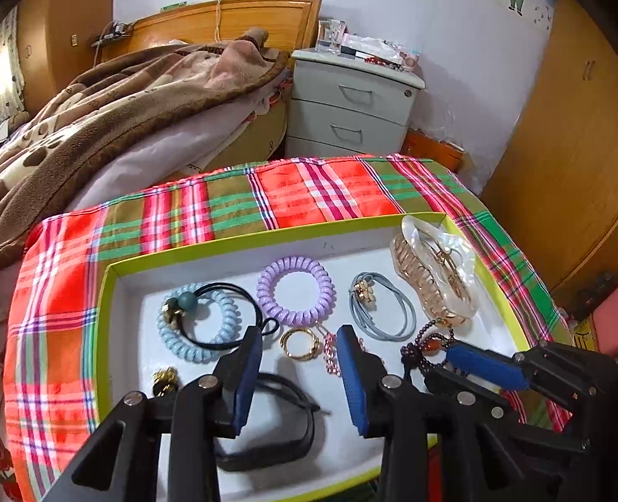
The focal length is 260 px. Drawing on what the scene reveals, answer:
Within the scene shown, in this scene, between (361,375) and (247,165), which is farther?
(247,165)

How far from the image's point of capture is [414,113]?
3.025ft

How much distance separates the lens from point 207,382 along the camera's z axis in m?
0.071

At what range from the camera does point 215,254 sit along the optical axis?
0.159 meters

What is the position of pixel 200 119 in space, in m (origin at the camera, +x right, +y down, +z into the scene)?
(-0.208, -0.260, 0.420)

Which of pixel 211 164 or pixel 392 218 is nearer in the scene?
pixel 392 218

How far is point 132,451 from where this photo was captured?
3.8 cm

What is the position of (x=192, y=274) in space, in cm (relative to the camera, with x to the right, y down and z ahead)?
(-7.8, 1.5, 16.0)

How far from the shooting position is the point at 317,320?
15.9cm

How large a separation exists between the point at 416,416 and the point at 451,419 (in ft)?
0.051

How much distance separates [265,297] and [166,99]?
0.480 m

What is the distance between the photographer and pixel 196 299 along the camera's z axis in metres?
0.148

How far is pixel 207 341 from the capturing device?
0.458ft

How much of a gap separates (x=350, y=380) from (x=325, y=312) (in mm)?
74

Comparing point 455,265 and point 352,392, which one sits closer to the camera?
point 352,392

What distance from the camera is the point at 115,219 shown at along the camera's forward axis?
0.188 m

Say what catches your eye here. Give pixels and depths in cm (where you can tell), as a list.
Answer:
- purple coil tie (296, 291)
- black strap (277, 429): 11.3 cm
- gold ring (299, 342)
- grey bedside cabinet (352, 105): 68.9 cm
- plaid cloth (218, 205): 21.6 cm
- brown blanket (93, 118)

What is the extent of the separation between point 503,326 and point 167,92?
0.638m
